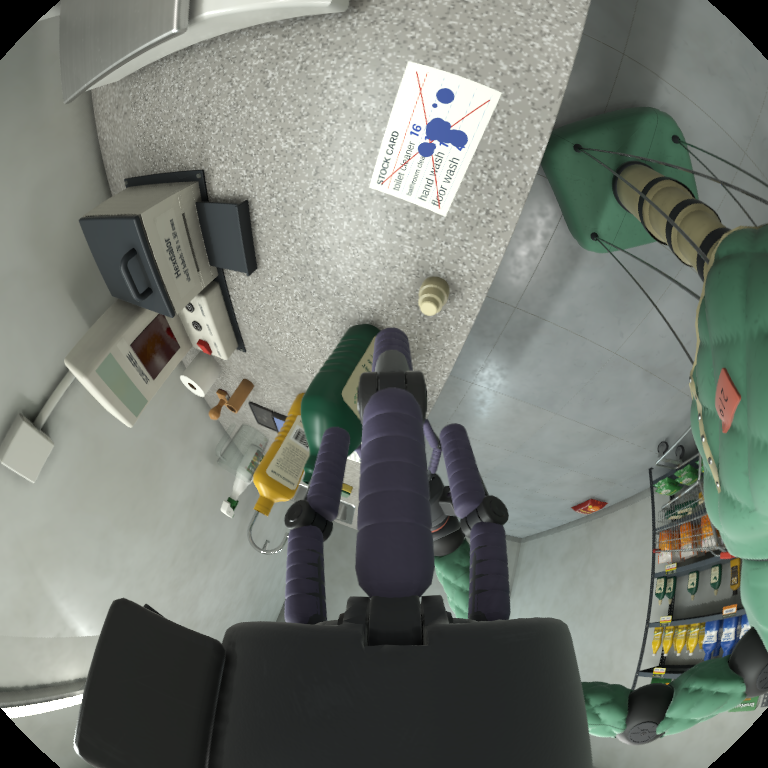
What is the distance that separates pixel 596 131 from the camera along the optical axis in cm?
47.9

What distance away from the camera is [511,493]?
279.7 centimetres

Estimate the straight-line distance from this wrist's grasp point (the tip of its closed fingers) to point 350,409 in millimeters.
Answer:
184

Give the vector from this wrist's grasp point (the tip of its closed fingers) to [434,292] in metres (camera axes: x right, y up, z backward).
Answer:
(0.045, 0.106, -0.151)

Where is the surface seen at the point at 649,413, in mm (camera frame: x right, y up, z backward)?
(1675, -186, -1385)

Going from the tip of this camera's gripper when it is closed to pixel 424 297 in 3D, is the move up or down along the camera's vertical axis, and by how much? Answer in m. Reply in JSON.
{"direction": "up", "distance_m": 0.102}

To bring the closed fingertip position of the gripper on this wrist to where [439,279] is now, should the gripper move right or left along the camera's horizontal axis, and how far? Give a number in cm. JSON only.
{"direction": "right", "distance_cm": 5.2}

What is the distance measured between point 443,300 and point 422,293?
22mm

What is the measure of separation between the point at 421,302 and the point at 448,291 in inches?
1.38

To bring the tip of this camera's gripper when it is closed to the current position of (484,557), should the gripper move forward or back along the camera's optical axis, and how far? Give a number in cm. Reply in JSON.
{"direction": "back", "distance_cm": 4.4}

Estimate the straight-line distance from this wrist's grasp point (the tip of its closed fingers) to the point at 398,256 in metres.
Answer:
0.22

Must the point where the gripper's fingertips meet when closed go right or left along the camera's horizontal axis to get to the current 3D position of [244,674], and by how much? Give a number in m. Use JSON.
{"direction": "left", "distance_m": 0.026}

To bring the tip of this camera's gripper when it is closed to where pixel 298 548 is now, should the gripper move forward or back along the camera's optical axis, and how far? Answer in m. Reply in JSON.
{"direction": "back", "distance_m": 0.038}

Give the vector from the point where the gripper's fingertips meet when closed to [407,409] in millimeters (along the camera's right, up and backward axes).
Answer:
(0, 12, 67)

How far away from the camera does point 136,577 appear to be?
57.3 cm

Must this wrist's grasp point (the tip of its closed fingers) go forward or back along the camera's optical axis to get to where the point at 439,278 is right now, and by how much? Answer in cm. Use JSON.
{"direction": "forward", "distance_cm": 16.2}

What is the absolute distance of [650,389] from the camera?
126.3 centimetres

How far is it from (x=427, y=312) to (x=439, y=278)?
0.135ft

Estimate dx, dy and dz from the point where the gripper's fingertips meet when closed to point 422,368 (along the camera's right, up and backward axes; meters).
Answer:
(0.048, 0.038, -0.282)

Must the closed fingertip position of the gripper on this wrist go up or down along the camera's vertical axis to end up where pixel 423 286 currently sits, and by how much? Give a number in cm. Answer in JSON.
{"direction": "up", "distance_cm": 11.5}
